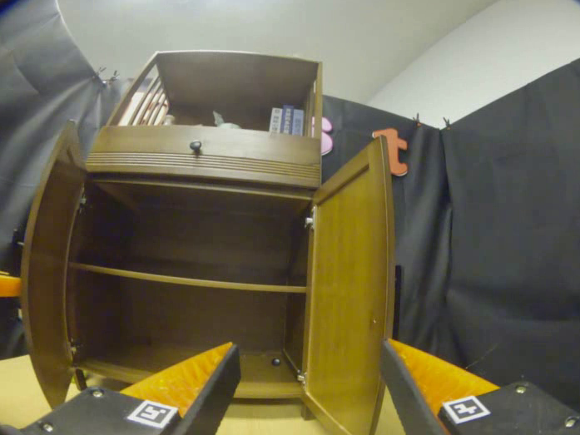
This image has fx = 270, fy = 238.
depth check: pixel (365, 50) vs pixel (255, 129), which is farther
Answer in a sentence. Of the pair pixel (365, 50) and pixel (255, 129), the one farther out is pixel (365, 50).
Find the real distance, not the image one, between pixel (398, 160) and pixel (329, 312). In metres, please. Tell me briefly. From pixel (398, 160) to pixel (329, 312) it is 0.998 m.
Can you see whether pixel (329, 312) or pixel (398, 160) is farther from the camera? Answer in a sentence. Measured from the camera, the farther of pixel (329, 312) and pixel (398, 160) is pixel (398, 160).
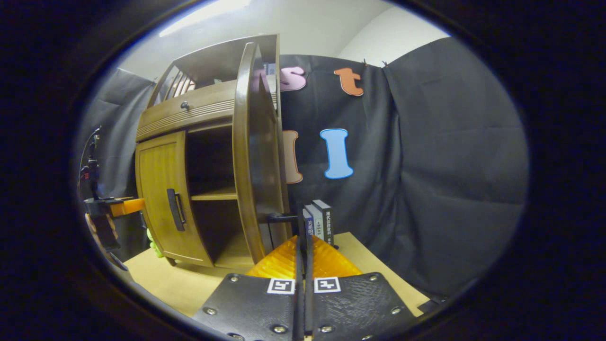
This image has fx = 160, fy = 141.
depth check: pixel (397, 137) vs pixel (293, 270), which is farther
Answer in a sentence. Of the pair pixel (397, 137) and pixel (293, 270), the one farther out is pixel (397, 137).
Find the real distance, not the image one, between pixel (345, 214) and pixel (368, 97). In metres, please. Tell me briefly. From pixel (345, 214) to pixel (368, 97) it is 0.861 m.
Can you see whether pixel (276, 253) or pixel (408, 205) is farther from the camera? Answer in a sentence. Measured from the camera, the farther of pixel (276, 253) and pixel (408, 205) is pixel (408, 205).
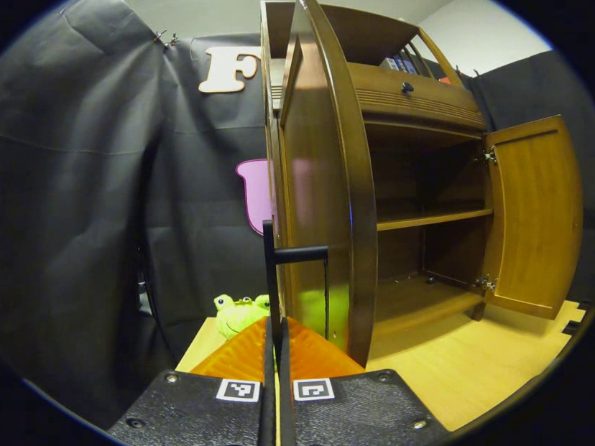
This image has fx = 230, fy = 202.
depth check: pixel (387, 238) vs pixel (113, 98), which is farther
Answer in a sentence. Of the pair pixel (387, 238) and pixel (113, 98), the one farther out is pixel (387, 238).
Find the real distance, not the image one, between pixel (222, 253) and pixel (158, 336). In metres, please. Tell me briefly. From pixel (222, 253) to pixel (158, 336) it is 0.334 m.
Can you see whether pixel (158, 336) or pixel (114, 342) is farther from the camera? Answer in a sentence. Measured from the camera, the farther of pixel (158, 336) and pixel (114, 342) is pixel (158, 336).
